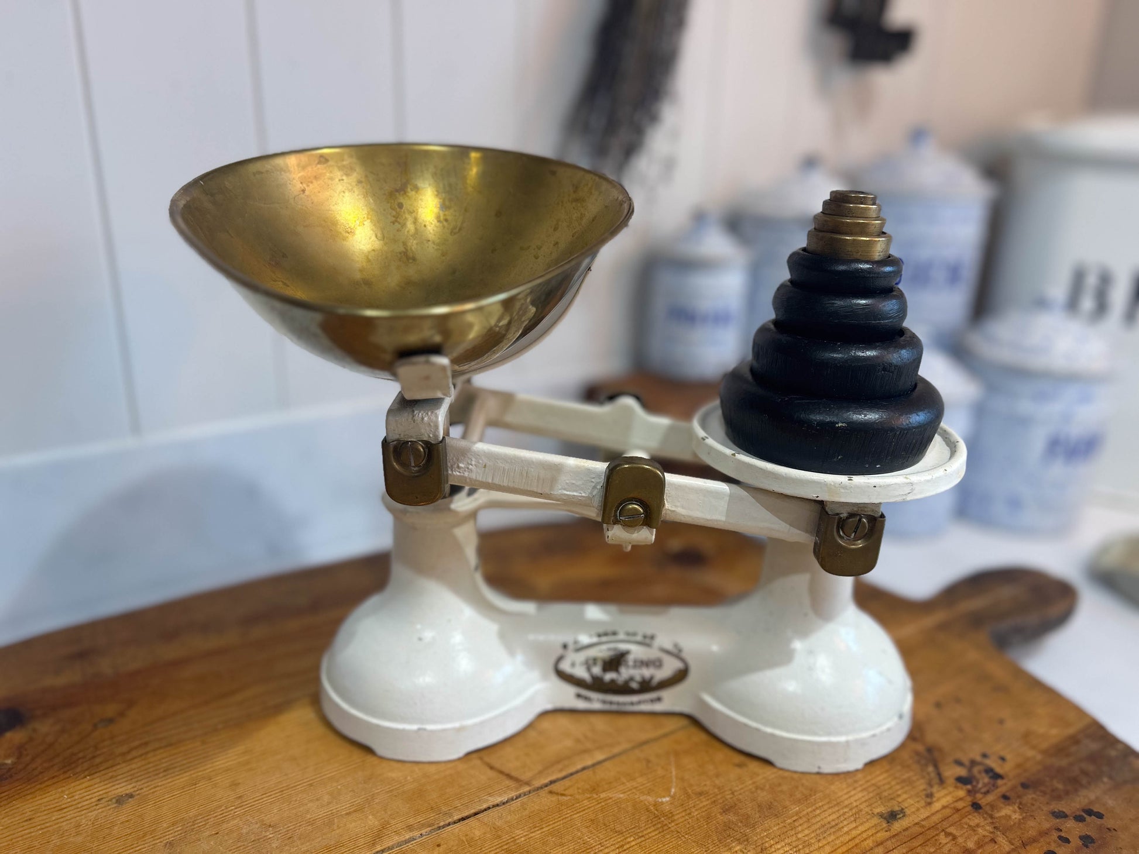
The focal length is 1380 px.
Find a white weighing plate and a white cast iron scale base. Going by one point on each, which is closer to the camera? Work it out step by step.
White weighing plate: pixel (829, 485), depth ~ 57.0 cm
White cast iron scale base: pixel (625, 654), depth ~ 65.7 cm
Depths: 57.0 < 65.7
Answer: white weighing plate
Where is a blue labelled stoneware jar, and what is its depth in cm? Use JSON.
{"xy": [1034, 418], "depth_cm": 89.5}
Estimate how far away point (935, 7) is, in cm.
99.4
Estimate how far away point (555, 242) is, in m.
0.605
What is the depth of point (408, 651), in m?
0.627
